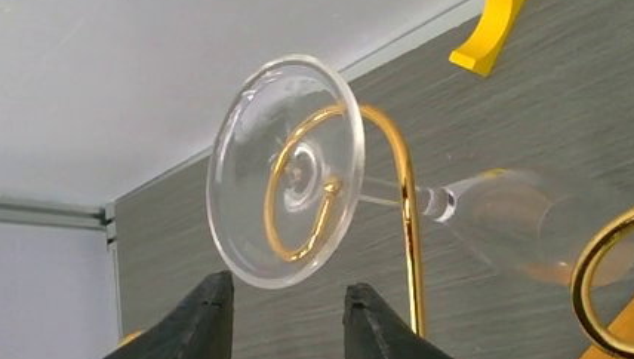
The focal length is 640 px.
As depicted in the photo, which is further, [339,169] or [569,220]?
[569,220]

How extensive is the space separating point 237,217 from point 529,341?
0.347m

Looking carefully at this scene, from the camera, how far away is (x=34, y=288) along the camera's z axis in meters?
0.866

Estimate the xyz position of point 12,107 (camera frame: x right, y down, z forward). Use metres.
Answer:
(-0.298, -0.070, 0.620)

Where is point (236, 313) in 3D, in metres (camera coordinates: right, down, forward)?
(-0.089, 0.148, 0.694)

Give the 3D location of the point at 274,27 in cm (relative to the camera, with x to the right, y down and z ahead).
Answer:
(-3.7, -13.1, 56.3)

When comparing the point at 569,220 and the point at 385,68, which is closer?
the point at 569,220

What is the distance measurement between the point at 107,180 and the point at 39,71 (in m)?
0.282

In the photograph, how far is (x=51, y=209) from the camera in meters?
0.892

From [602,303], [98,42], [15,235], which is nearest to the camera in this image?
[602,303]

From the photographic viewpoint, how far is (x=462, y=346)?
0.506 meters

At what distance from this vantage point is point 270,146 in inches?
7.61

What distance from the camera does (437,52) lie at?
562 mm

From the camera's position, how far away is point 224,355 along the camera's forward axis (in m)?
0.136

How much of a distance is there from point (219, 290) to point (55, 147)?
0.654 meters

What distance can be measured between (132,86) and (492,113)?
1.101 ft

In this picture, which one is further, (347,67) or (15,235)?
(15,235)

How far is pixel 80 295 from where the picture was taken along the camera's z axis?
3.002ft

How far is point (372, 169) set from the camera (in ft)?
1.939

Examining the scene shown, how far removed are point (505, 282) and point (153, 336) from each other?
0.427 m

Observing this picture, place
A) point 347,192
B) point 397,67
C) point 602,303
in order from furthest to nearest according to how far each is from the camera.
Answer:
point 397,67 > point 602,303 > point 347,192

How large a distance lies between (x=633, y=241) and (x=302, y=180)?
32.9 cm

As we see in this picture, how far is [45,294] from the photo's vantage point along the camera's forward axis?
0.875m
